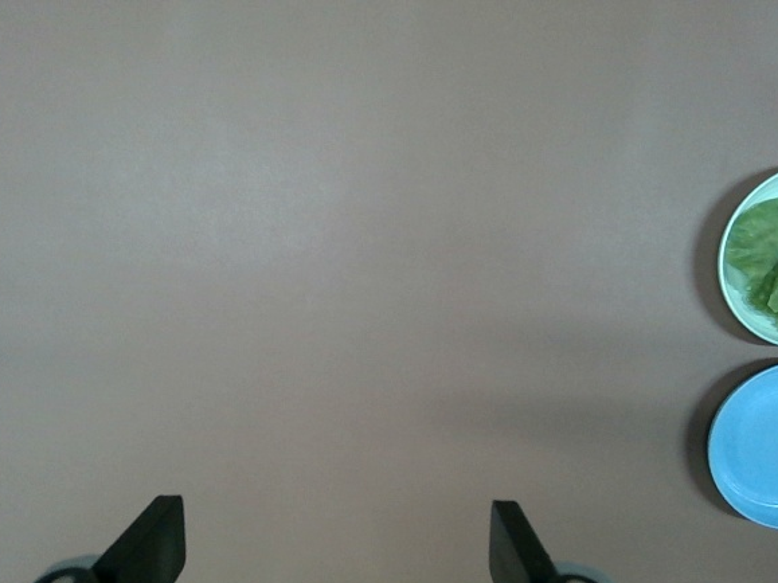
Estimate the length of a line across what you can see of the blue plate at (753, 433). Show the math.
Real span ≈ 16.7 cm
Edge pixels: (752, 378), (752, 519)
Apparent span = 519 − 378 = 141 px
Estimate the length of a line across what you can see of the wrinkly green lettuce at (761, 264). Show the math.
Real span ≈ 11.9 cm
Edge pixels: (761, 203), (761, 312)
Apparent span = 312 − 203 = 109 px
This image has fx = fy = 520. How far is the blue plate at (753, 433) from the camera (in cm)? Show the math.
Distance = focal length × real span / apparent span = 520 × 16.7 / 141 = 61.6 cm
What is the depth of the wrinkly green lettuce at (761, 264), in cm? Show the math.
Distance = focal length × real span / apparent span = 520 × 11.9 / 109 = 56.8 cm
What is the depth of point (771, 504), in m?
0.607
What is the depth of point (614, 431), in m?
0.609
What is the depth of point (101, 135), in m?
0.593
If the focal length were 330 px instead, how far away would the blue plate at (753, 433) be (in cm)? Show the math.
Distance = focal length × real span / apparent span = 330 × 16.7 / 141 = 39.1 cm
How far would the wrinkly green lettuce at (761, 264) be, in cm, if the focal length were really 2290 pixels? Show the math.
Distance = focal length × real span / apparent span = 2290 × 11.9 / 109 = 250.0 cm
